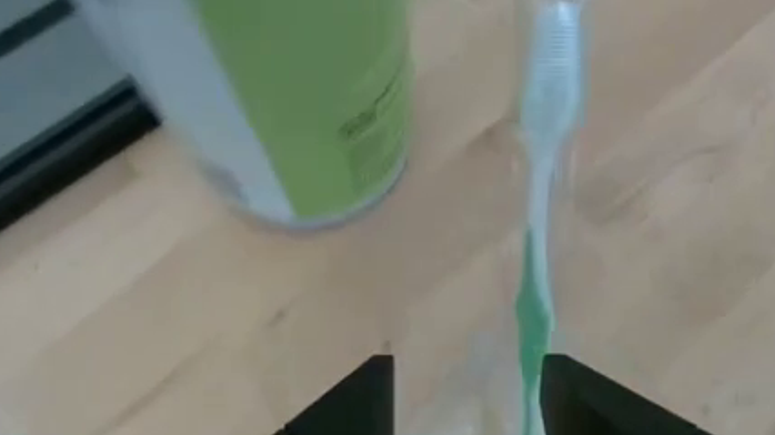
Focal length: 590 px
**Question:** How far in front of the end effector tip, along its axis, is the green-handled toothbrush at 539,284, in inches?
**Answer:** The green-handled toothbrush at 539,284 is 6.2 inches ahead.

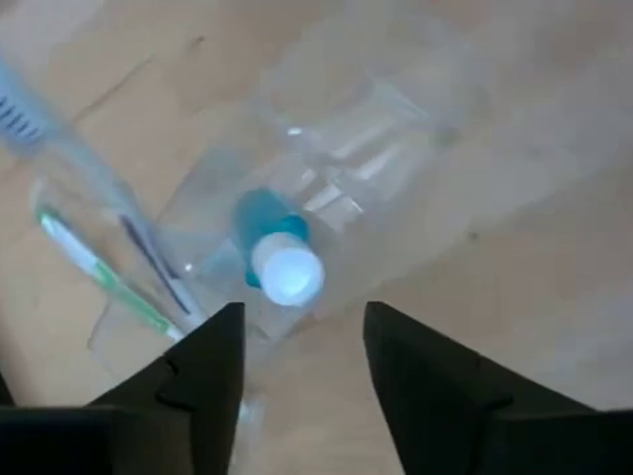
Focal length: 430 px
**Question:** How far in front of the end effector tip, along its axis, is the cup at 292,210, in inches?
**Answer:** The cup at 292,210 is 5.3 inches ahead.

